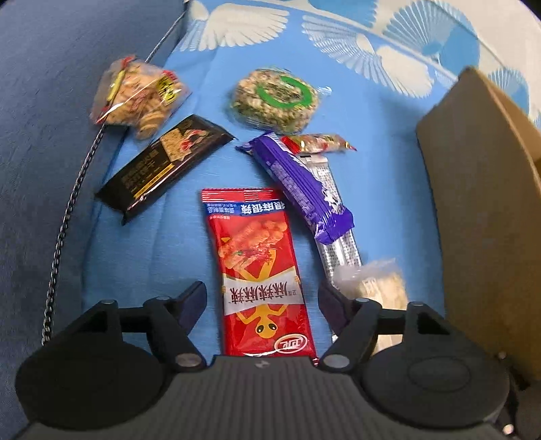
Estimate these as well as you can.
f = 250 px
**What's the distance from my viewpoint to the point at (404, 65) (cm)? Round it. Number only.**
36

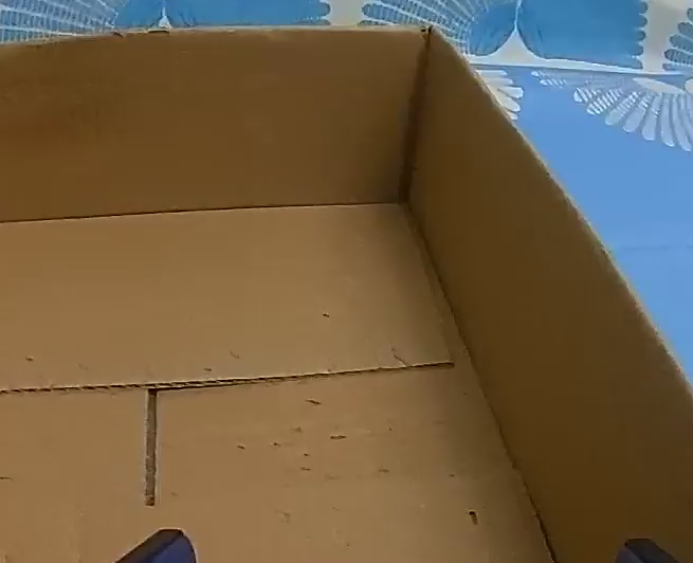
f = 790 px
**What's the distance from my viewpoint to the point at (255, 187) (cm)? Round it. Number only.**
42

